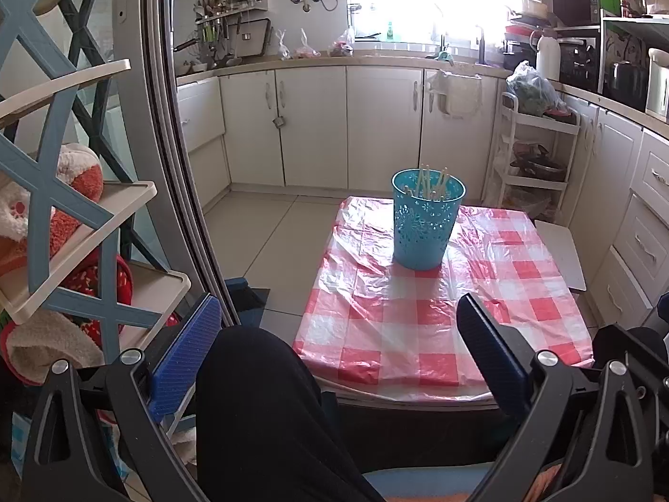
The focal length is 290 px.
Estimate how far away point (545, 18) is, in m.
1.053
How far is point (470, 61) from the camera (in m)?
1.507
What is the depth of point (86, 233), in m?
0.222
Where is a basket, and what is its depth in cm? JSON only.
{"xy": [424, 222], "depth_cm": 46.5}
